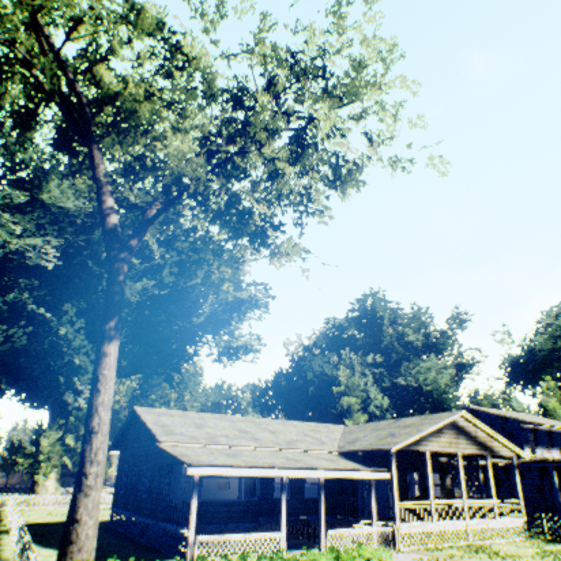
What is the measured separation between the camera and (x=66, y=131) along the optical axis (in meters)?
15.1

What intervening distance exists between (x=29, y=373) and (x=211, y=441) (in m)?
29.5

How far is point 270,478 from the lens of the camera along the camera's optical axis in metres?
22.9

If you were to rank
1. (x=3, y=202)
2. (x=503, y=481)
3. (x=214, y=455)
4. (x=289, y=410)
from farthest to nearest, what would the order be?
(x=289, y=410) → (x=3, y=202) → (x=503, y=481) → (x=214, y=455)

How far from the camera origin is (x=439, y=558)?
58.0ft

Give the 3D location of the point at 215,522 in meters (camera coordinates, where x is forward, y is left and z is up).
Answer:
(19.64, 2.97, -11.21)

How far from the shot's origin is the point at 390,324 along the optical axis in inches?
2429

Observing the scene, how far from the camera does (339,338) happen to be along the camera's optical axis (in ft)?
214

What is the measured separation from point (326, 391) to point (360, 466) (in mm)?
38140

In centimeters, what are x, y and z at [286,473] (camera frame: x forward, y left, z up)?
(1809, -28, -821)

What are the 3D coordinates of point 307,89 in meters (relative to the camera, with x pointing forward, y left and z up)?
(16.46, -1.00, 7.02)

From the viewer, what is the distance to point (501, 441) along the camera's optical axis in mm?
25178

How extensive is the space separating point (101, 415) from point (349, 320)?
60534 millimetres

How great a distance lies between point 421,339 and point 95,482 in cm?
6155

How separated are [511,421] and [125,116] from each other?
4105cm

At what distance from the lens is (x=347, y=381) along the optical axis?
51.9 metres

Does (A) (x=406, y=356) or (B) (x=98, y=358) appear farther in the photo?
(A) (x=406, y=356)

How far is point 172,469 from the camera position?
811 inches

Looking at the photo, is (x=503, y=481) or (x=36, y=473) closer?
(x=503, y=481)

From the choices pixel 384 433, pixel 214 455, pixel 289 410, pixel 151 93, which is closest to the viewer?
pixel 151 93

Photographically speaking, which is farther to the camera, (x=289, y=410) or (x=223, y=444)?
(x=289, y=410)

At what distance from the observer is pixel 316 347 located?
70060 millimetres

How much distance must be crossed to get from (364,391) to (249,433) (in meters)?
33.7
